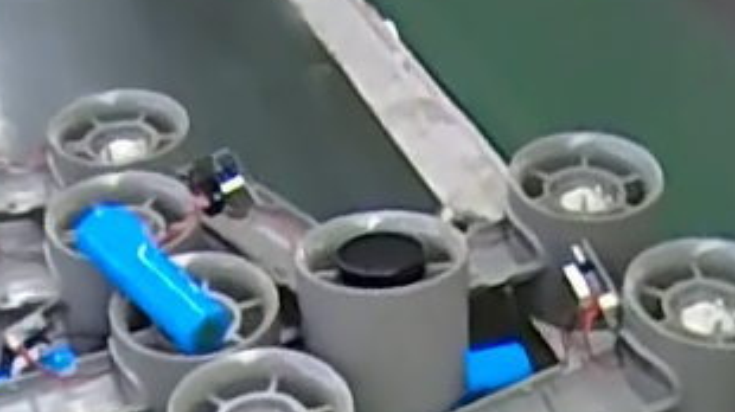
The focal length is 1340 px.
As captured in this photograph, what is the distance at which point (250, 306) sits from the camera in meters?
0.460

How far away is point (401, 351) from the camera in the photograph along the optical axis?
457 millimetres

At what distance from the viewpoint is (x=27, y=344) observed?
469 millimetres

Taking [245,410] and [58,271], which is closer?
[245,410]

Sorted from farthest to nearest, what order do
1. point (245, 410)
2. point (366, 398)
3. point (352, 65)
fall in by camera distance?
point (352, 65) > point (366, 398) > point (245, 410)

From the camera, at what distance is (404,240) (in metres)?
0.459

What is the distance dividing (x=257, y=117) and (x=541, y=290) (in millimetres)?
264

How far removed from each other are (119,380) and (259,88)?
32.4 centimetres

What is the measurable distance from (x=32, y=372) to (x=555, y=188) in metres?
0.213

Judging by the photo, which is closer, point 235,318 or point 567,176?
point 235,318

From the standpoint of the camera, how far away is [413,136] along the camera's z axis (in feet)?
2.111

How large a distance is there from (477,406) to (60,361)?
0.484ft

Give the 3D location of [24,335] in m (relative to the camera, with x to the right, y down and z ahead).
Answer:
(-0.121, 0.046, 0.466)

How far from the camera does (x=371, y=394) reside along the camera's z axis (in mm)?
471

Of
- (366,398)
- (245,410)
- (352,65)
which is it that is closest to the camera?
(245,410)

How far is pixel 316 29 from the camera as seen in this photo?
714 mm

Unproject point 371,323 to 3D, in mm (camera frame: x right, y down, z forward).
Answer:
(1, 39, 441)

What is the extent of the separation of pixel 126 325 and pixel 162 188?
6.9 centimetres

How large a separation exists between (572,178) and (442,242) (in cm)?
9.5

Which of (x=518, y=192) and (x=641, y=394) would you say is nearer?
(x=641, y=394)

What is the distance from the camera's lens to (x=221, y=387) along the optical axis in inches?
16.82

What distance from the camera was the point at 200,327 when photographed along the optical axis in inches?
16.94

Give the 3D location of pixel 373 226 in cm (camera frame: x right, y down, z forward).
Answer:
(0.2, 0.7, 46.6)
